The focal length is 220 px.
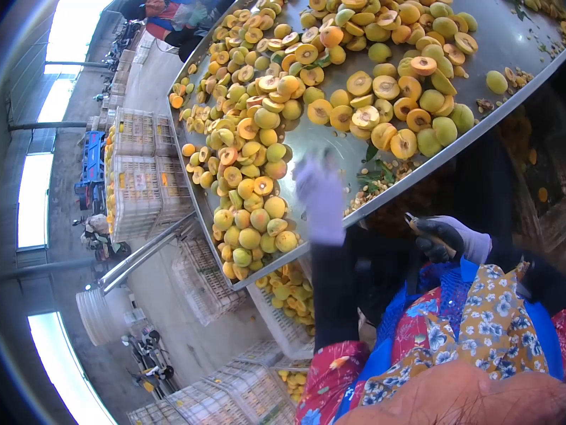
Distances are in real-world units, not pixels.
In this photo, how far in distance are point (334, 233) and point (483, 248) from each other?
0.274 m

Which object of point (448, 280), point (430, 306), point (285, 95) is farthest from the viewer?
point (285, 95)

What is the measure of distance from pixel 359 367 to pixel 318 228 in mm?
240

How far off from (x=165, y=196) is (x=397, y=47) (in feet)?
3.906

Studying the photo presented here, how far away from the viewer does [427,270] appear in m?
0.384

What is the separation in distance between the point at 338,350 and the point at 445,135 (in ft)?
1.435

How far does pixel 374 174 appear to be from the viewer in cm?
45.3

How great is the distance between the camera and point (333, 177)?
0.338 metres

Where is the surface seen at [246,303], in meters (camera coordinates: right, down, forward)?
(-0.261, 0.615, 1.374)

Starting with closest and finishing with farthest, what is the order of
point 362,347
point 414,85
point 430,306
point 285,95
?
point 430,306 < point 362,347 < point 414,85 < point 285,95

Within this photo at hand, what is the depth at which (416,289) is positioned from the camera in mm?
377

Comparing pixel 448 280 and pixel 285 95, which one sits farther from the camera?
pixel 285 95

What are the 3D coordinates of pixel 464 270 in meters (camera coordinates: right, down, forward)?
(0.258, 0.086, 0.223)

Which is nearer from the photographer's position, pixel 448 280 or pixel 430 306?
pixel 448 280

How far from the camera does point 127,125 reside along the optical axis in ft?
3.221

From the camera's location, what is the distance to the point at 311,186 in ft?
1.127

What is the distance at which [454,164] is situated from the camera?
418 millimetres

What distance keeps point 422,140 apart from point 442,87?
130mm

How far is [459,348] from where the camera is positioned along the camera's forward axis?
10.7 cm

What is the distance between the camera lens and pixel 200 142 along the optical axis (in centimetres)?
87.8

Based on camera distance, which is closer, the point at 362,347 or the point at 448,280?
the point at 448,280

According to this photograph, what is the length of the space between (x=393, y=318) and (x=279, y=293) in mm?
688

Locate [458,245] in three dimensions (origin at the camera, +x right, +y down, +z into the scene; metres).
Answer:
(0.297, 0.058, 0.278)
